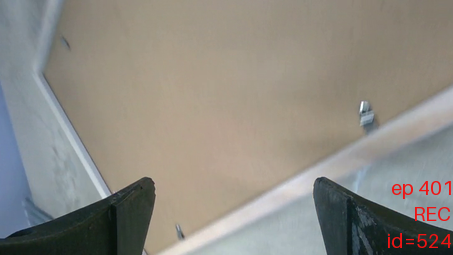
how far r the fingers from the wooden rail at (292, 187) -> 8.3 centimetres
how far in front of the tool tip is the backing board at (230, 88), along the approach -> 10.3 centimetres
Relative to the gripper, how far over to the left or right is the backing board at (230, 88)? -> Left: 0.4 centimetres
